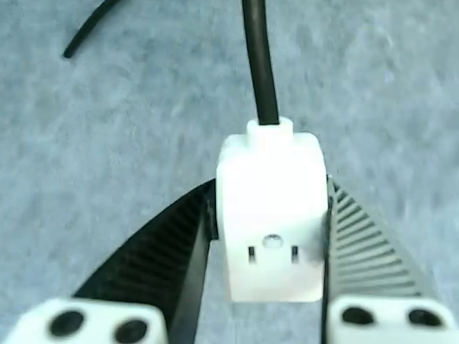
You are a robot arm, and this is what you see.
Width across the socket, please.

3.1cm

the depth at the socket?

11.0cm

